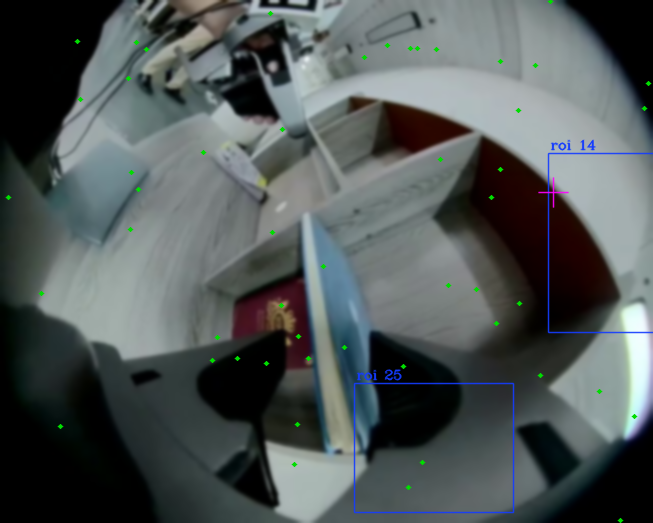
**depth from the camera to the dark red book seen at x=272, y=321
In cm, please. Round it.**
25 cm

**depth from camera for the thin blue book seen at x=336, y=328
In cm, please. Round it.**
11 cm

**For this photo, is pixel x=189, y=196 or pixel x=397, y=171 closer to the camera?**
pixel x=397, y=171

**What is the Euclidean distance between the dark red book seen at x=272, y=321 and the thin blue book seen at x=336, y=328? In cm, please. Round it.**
19 cm

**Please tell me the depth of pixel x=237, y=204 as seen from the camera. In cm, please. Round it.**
47 cm

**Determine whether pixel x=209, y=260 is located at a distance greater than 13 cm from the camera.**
yes

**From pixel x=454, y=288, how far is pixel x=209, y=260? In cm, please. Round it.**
48 cm

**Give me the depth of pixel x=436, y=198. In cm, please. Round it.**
21 cm

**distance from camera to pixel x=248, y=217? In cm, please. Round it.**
50 cm

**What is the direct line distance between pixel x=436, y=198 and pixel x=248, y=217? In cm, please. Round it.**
54 cm

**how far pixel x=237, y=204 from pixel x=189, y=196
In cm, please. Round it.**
18 cm

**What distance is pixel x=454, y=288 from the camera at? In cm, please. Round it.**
19 cm

